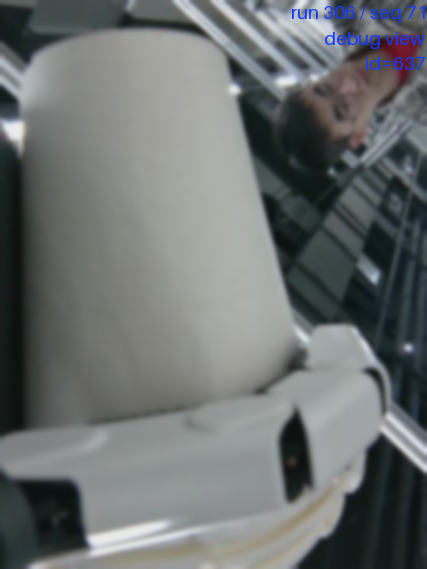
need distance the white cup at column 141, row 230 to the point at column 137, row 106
About 0.030 metres
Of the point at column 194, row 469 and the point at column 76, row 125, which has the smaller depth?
The point at column 194, row 469
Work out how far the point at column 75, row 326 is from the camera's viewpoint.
About 0.117 metres
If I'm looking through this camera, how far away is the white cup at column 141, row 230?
About 0.119 metres
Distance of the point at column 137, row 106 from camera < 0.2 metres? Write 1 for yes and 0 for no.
1
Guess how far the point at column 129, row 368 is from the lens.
About 0.113 metres
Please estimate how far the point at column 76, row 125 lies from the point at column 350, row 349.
About 0.082 metres
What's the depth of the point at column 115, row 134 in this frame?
About 0.124 metres
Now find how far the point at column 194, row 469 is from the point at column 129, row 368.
About 0.031 metres
